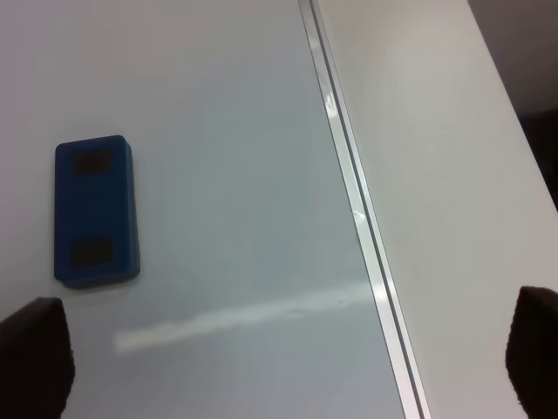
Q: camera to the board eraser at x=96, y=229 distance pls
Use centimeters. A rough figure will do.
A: About 39 cm.
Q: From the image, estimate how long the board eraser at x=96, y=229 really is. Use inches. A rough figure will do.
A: About 5 in.
